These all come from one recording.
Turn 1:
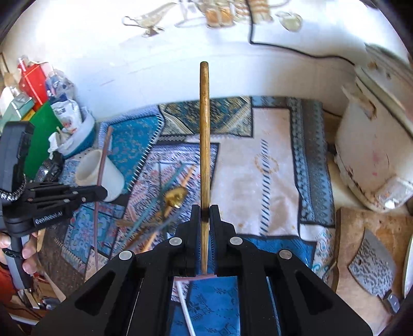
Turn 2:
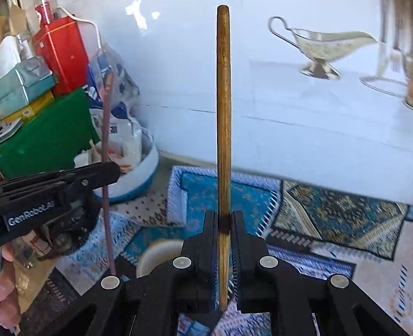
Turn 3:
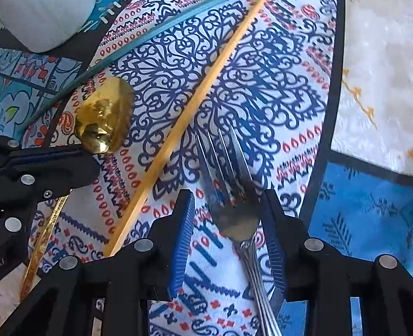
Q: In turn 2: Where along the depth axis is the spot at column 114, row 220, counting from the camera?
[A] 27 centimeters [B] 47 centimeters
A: B
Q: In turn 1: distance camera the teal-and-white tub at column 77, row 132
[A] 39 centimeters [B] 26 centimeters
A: A
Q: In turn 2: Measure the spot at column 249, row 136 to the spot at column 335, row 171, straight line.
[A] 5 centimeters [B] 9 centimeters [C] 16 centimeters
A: C
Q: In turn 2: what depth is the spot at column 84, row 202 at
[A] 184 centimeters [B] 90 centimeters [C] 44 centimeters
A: C
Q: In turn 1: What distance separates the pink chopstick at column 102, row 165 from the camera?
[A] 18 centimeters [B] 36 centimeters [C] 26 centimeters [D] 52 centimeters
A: A
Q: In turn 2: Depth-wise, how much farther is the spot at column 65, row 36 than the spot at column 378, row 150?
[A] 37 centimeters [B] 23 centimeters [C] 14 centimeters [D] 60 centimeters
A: C
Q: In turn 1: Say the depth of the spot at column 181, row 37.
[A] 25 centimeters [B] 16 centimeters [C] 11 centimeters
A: A
